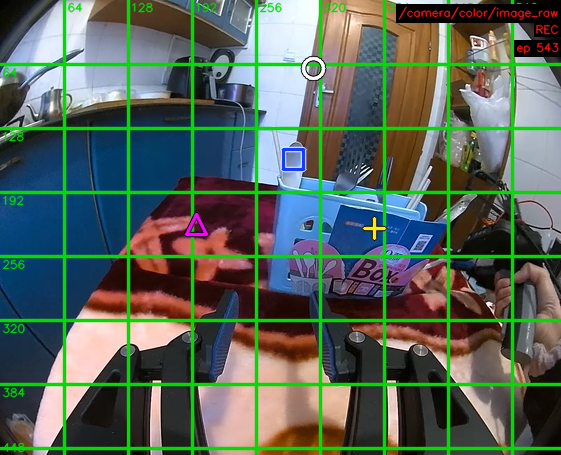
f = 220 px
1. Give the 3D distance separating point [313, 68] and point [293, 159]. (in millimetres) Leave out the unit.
1382
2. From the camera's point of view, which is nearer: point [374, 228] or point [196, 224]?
point [374, 228]
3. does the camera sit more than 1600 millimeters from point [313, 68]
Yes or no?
no
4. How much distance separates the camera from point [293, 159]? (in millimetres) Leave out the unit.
210
